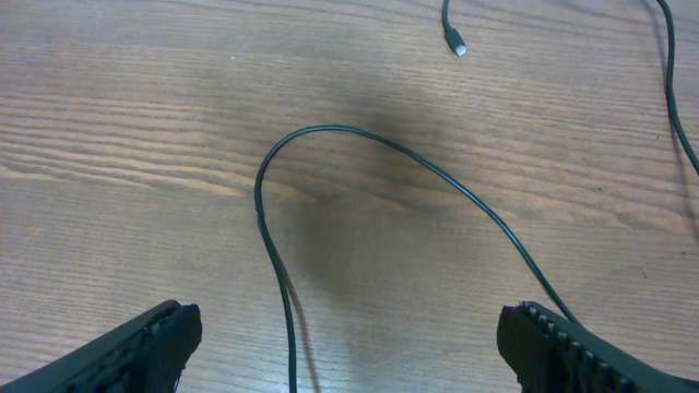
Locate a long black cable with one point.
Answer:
[363, 132]

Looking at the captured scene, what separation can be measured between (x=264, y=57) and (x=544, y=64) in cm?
26.4

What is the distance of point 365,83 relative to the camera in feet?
1.06

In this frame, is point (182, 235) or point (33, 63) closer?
point (182, 235)

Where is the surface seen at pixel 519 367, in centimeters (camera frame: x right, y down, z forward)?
(4.6, 4.7, 9.7)

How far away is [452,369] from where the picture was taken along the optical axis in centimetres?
24.8

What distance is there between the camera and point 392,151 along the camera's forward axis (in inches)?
11.90

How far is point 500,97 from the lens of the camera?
31.9 cm

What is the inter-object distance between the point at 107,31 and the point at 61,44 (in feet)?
0.14

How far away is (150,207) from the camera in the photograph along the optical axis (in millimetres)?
286

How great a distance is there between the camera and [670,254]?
0.27m

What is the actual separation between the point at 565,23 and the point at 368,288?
32.2 cm

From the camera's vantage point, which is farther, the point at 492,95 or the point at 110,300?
the point at 492,95

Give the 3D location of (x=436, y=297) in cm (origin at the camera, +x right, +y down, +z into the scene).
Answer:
(6.2, 7.5, 26.3)

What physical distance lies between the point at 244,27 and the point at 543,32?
29.3 centimetres

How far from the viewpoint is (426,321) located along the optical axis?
25.8 cm

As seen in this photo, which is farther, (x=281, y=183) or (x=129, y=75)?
(x=129, y=75)

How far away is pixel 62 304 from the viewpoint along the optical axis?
26.2 centimetres
